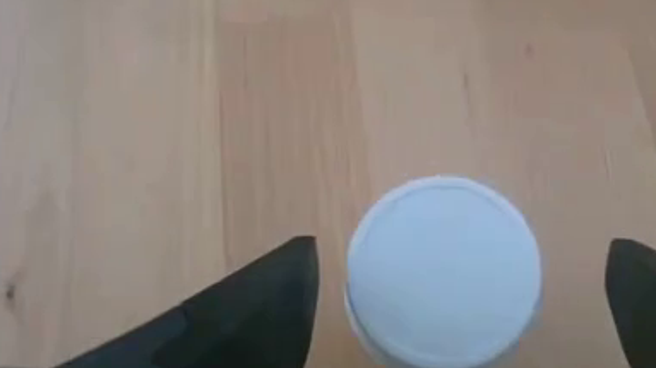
Input: Give me the fingertip distance to the white cap.
Output: 0.5 inches
